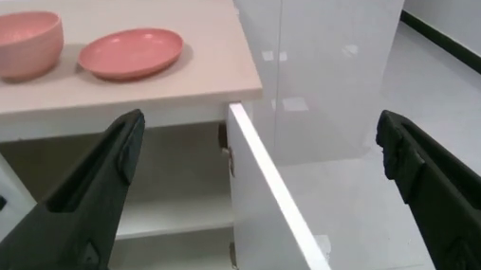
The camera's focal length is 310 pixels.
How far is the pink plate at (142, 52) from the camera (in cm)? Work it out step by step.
Physical size ≈ 16.2 cm
Endpoints: (79, 63), (182, 46)
Size in pixels = √((182 − 79)² + (63 − 46)²) = 104 px
Depth = focal length × physical size / size in pixels = 310 × 16.2 / 104 = 48.3 cm
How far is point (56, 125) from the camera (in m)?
0.43
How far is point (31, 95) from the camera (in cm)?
44.0
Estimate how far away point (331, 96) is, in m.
1.17
